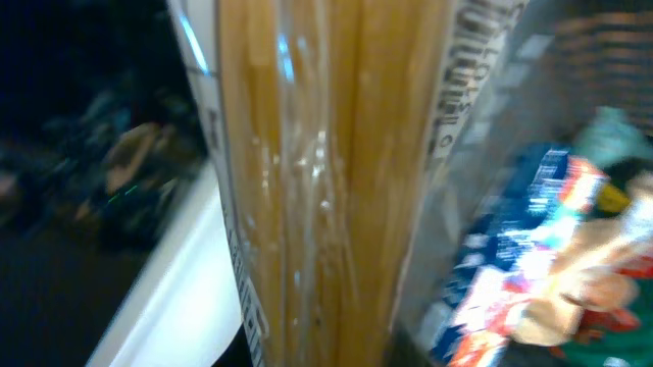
Q: Estimate how far pixel (624, 308) lies from pixel (595, 313) in the physical scene.
(A) 1.0 inches (B) 0.4 inches
A: (A) 1.0 inches
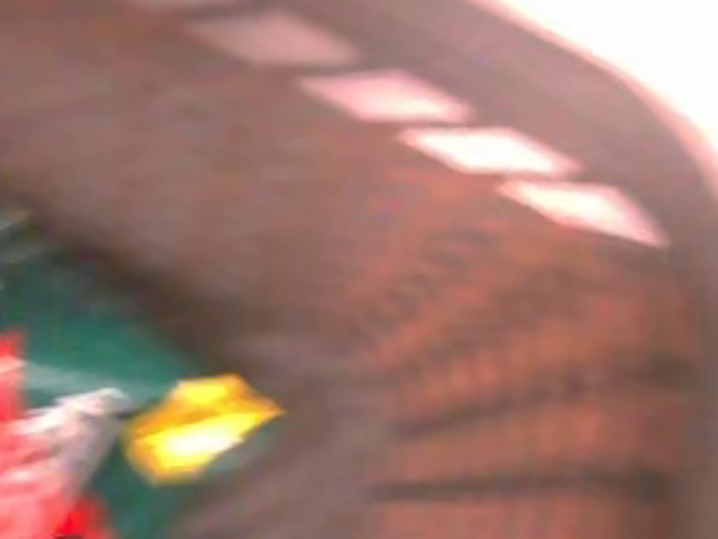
Q: Estimate how far pixel (313, 347) lies from pixel (212, 503) in the physical scene.
(A) 8.4 inches (B) 5.5 inches (C) 3.6 inches
A: (C) 3.6 inches
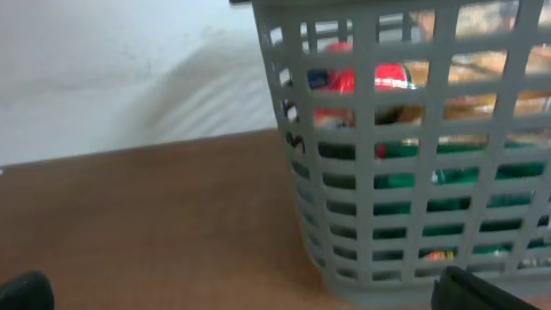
Q: Estimate how far pixel (341, 301) lies from pixel (301, 286) in the physical scene.
(A) 1.1 inches (B) 1.5 inches
A: (B) 1.5 inches
